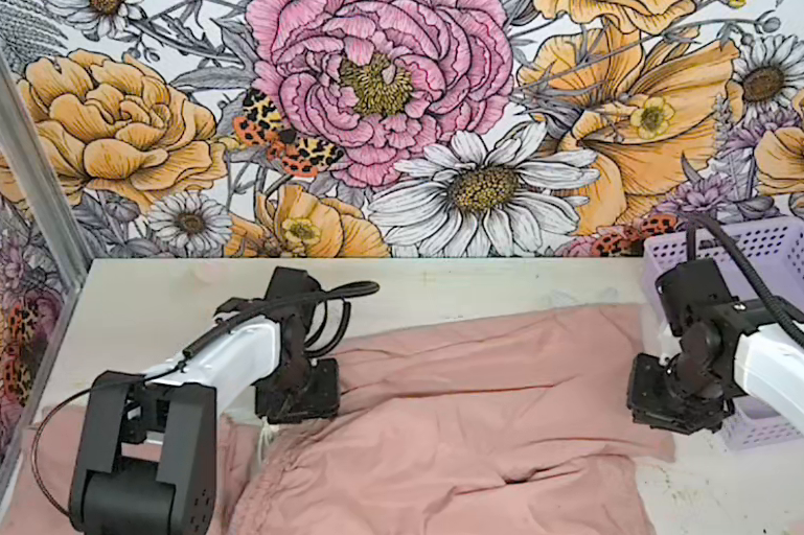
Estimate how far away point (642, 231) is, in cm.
124.2
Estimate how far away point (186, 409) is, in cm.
59.1
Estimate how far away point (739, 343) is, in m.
0.664
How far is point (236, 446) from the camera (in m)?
1.011
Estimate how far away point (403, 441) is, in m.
0.955
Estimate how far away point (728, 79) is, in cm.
104.2
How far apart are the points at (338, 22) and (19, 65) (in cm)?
41.4
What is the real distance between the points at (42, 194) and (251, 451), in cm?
49.6
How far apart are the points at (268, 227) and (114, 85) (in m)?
0.296
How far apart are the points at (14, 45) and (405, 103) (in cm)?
49.6
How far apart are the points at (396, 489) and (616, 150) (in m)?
0.565
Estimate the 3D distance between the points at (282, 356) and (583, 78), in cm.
55.4
